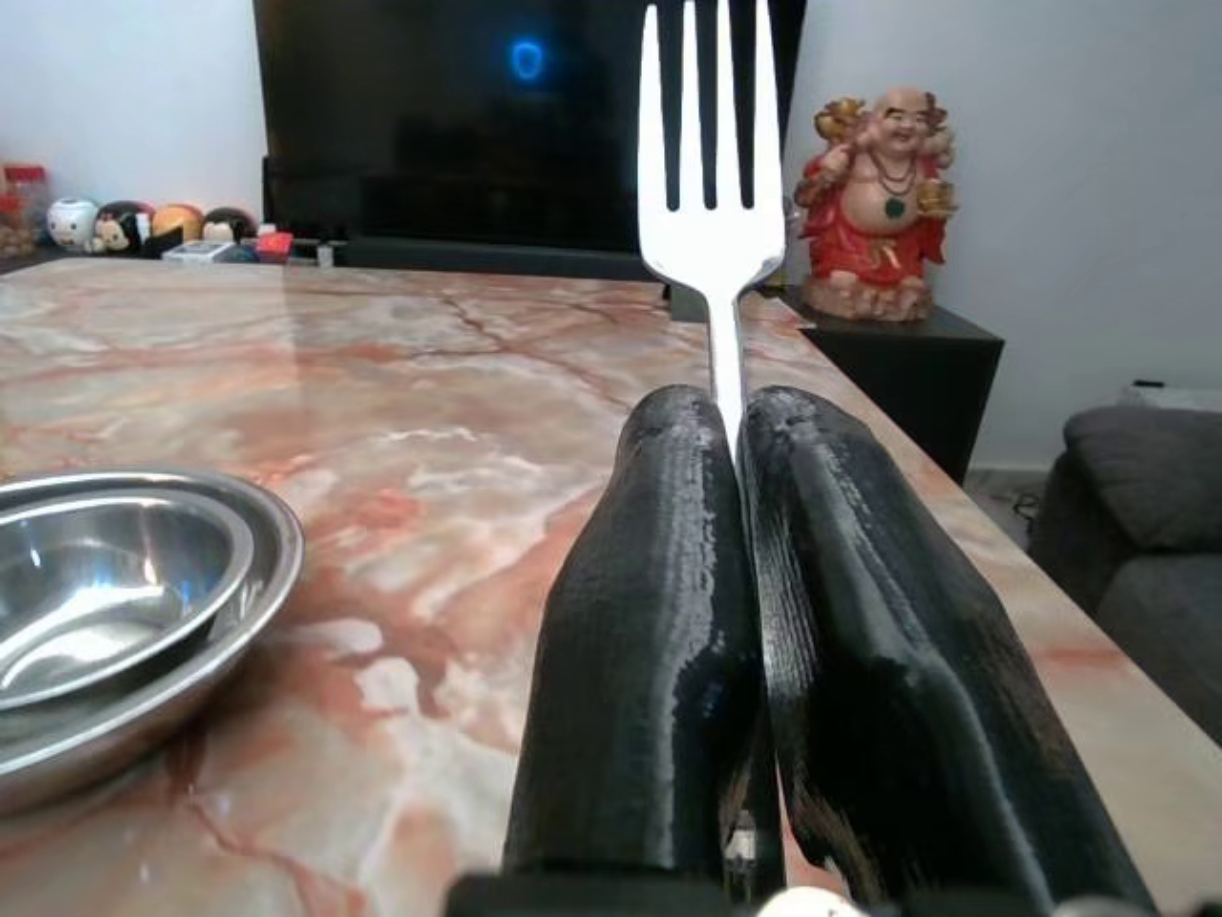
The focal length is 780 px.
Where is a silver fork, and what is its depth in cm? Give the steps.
Location: (718, 249)
Endpoints: (640, 233), (783, 233)
Apparent size = 783 − 640 = 143 px
Actual size ≈ 2.2 cm
Distance from the camera = focal length × actual size / apparent size = 780 × 2.2 / 143 = 12.0 cm
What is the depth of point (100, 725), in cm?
20.7
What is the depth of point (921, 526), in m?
0.07
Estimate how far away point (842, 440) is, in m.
0.08
